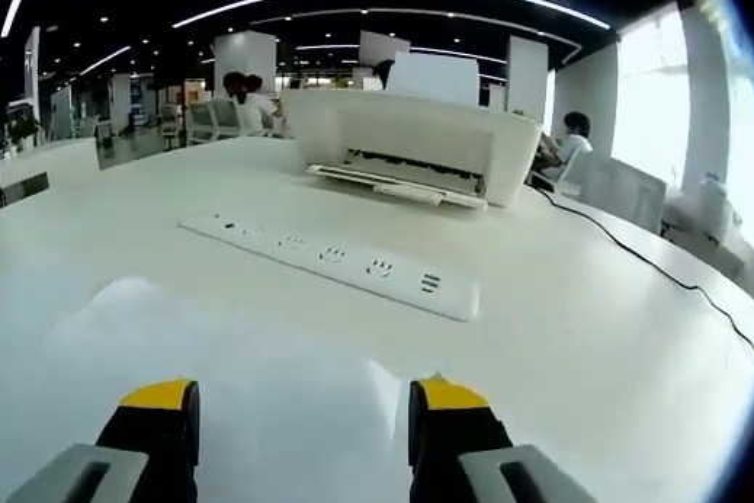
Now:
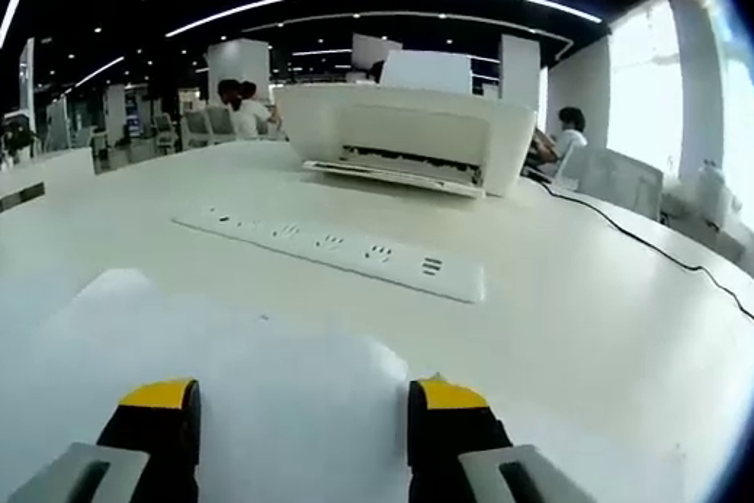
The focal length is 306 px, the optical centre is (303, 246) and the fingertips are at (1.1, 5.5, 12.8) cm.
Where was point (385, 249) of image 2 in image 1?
[386, 264]
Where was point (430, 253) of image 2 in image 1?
[430, 269]
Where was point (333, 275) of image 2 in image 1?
[334, 289]
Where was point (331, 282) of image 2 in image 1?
[332, 296]
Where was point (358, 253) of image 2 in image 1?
[359, 268]
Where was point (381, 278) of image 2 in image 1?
[380, 294]
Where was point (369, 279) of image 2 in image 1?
[369, 295]
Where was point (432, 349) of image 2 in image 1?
[427, 364]
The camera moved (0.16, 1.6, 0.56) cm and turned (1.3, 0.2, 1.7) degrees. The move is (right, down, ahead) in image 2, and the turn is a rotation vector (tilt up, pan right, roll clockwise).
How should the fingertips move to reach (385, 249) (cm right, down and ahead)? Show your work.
Match in image 1: (386, 264)
Lens distortion: small
With the camera's turn undone = (386, 264) rotated by (-1.3, -0.2, -1.7) degrees = (386, 268)
Shift in y = 268 − 249 = 19 px
Pixels from centre = 268 − 246 = 22 px
Depth = (focal length × move down − pixels from centre × move ahead) ÷ shift = (306 × 1.6 − 22 × 0.56) ÷ 19 = (489.6 − 12.32) ÷ 19 = 477.28 ÷ 19 = 25.1 cm
Right of the camera ≈ 7.0 cm
Down from the camera ≈ 0.3 cm
Offset = (right, down, depth) − fingertips = (7.0, 0.3, 25.1) − (1.1, 5.5, 12.8) = (5.9, -5.2, 12.3) cm
Between the fingers? no
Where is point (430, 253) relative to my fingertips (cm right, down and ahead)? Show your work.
Match in image 1: (430, 269)
Lens distortion: small
With the camera's turn undone = (430, 269) rotated by (-1.3, -0.2, -1.7) degrees = (430, 272)
Shift in y = 272 − 253 = 19 px
Pixels from centre = 272 − 246 = 26 px
Depth = (focal length × move down − pixels from centre × move ahead) ÷ shift = (306 × 1.6 − 26 × 0.56) ÷ 19 = (489.6 − 14.56) ÷ 19 = 475.04 ÷ 19 = 25.0 cm
Right of the camera ≈ 11.1 cm
Down from the camera ≈ 0.6 cm
Offset = (right, down, depth) − fingertips = (11.1, 0.6, 25.0) − (1.1, 5.5, 12.8) = (10.0, -4.9, 12.2) cm
Between the fingers? no
